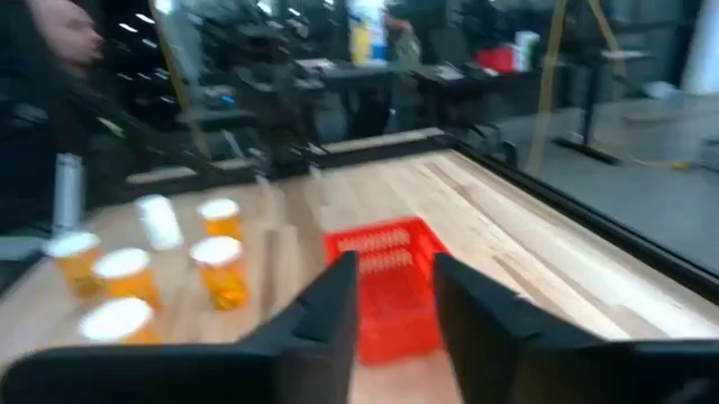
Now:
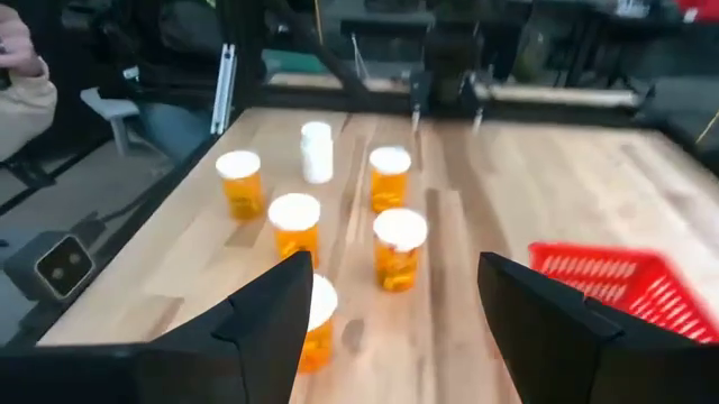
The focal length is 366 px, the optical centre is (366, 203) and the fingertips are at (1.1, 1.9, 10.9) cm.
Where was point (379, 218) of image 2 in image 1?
[197, 247]
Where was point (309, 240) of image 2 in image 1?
[141, 289]
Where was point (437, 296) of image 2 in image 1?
[267, 304]
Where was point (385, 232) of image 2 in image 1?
[200, 255]
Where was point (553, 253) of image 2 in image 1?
[339, 237]
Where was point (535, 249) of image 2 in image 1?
[326, 238]
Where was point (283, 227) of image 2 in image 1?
[105, 275]
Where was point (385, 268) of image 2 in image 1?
[215, 290]
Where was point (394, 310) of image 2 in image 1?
[229, 322]
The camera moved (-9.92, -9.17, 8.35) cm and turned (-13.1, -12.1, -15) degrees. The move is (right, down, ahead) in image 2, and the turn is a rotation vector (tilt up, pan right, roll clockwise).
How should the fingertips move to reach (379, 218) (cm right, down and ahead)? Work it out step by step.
Same point in image 1: (197, 247)
Lens distortion: small
Corrected for the turn = (197, 247) rotated by (13.1, 12.1, 15) degrees = (287, 131)
Shift in x = 287 - 379 = -92 px
Pixels from centre = 287 - 366 = -79 px
Depth = (focal length * move right - pixels from centre * move ahead) / shift = (366 * (-9.92) - (-79) * 8.35) / (-92) = (-3630.72 - (-659.65)) / (-92) = -2971.07 / (-92) = 32.3 cm
Right of the camera = (x - centre x) * depth / focal length = (379 - 366) * 32.3 / 366 = 1.1 cm
Down from the camera = (y - centre y) * depth / focal length = (218 - 203) * 32.3 / 366 = 1.3 cm
Offset = (right, down, depth) - fingertips = (1.1, 1.3, 32.3) - (1.1, 1.9, 10.9) = (0.0, -0.6, 21.4) cm
Would the fingertips close on that exact spot? no
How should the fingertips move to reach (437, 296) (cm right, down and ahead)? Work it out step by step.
Same point in image 1: (267, 304)
Lens distortion: small
Corrected for the turn = (267, 304) rotated by (13.1, 12.1, 15) degrees = (337, 199)
Shift in x = 337 - 437 = -100 px
Pixels from centre = 337 - 366 = -29 px
Depth = (focal length * move right - pixels from centre * move ahead) / shift = (366 * (-9.92) - (-29) * 8.35) / (-100) = (-3630.72 - (-242.15)) / (-100) = -3388.57 / (-100) = 33.9 cm
Right of the camera = (x - centre x) * depth / focal length = (437 - 366) * 33.9 / 366 = 6.6 cm
Down from the camera = (y - centre y) * depth / focal length = (296 - 203) * 33.9 / 366 = 8.6 cm
Offset = (right, down, depth) - fingertips = (6.6, 8.6, 33.9) - (1.1, 1.9, 10.9) = (5.5, 6.7, 23.0) cm
Would the fingertips close on that exact spot? no
